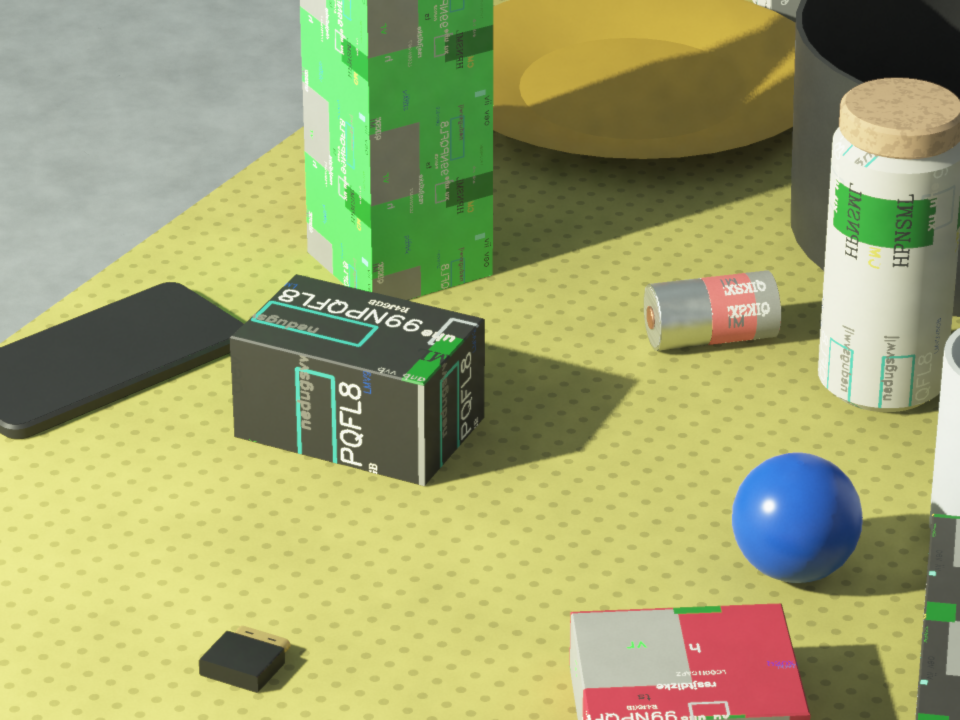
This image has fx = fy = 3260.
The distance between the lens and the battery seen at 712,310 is 1.58 meters.
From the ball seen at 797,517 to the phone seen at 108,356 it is 0.37 meters.
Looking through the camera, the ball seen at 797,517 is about 1.39 meters away.
